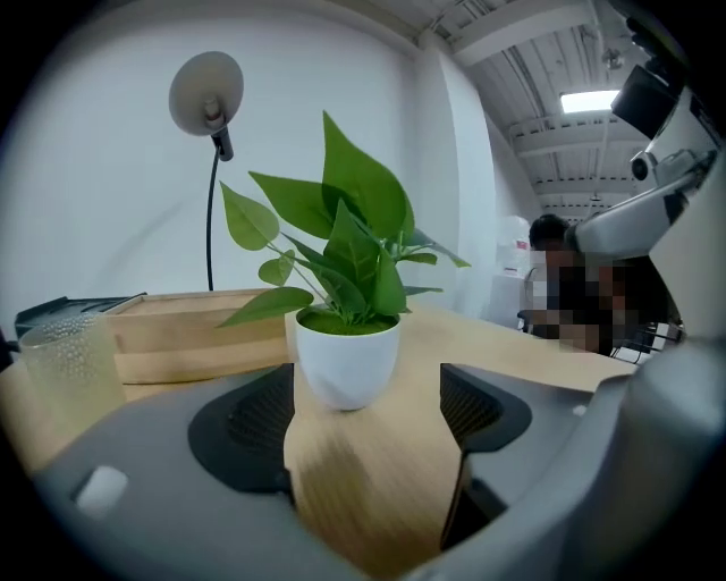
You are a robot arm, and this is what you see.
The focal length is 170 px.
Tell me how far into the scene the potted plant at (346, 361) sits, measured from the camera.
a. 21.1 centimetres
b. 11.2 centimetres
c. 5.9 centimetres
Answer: b. 11.2 centimetres
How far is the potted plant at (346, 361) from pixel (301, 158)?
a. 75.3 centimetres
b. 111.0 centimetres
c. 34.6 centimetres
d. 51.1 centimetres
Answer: a. 75.3 centimetres
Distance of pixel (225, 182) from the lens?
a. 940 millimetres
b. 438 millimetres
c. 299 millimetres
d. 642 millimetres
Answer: b. 438 millimetres
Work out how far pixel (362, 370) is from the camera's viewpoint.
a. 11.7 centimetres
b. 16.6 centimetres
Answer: a. 11.7 centimetres
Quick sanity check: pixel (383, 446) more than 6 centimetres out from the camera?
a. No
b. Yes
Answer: b. Yes
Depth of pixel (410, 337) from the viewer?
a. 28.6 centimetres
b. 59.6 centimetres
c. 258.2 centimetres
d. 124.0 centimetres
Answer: a. 28.6 centimetres
